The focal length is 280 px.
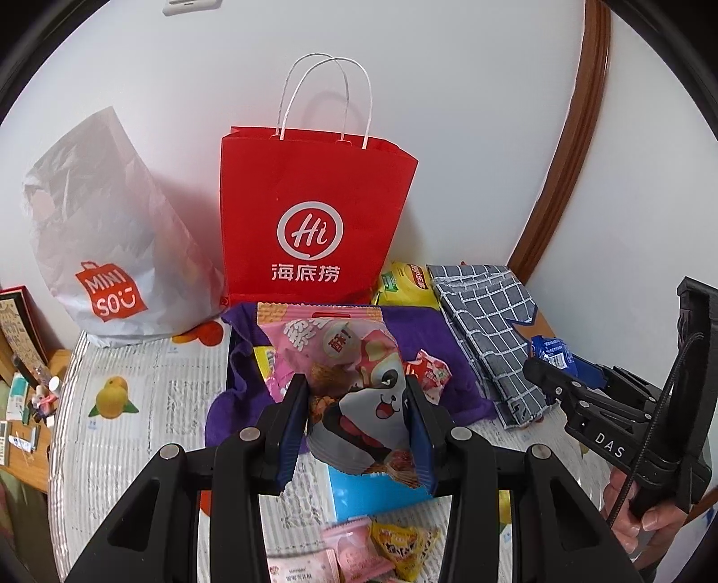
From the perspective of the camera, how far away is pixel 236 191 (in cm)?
26.9

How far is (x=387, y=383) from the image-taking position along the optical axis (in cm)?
10.6

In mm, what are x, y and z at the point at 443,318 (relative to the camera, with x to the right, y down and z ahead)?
(154, 12, 458)

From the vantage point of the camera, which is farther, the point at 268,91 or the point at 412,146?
the point at 412,146

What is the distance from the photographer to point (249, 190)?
0.27 m

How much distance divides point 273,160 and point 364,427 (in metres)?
0.28

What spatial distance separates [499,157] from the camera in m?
0.45

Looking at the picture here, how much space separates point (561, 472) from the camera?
0.165 feet

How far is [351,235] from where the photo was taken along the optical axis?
0.35 m

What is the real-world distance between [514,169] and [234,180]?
0.56 metres

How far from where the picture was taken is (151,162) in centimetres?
28.5

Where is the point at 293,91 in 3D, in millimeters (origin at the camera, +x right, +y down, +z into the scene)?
(-87, -314, 293)

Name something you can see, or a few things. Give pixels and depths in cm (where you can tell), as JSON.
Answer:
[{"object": "pink snack bag", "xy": [353, 381], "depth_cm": 11.1}, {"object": "blue snack packet", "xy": [554, 351], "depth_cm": 17.2}, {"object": "white plastic bag", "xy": [103, 242]}]

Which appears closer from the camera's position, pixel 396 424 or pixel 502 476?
pixel 502 476

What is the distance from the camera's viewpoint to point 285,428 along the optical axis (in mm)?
80

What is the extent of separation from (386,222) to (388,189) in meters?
0.05

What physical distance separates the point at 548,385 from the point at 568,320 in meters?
0.56

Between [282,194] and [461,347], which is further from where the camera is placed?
[461,347]
